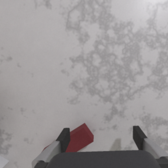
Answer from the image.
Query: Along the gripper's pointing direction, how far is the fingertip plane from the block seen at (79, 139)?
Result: 0.5 inches
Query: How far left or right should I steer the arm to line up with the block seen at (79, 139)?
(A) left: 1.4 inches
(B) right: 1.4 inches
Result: (A)
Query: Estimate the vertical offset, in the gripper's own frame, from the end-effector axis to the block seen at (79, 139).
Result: Down: 0.7 inches
